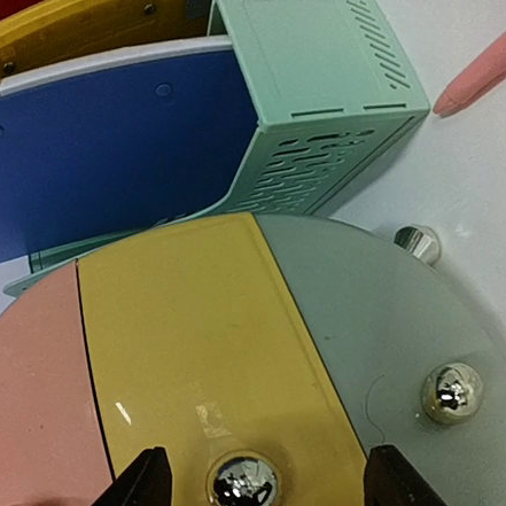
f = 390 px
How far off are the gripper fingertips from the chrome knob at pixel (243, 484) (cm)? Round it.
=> 1
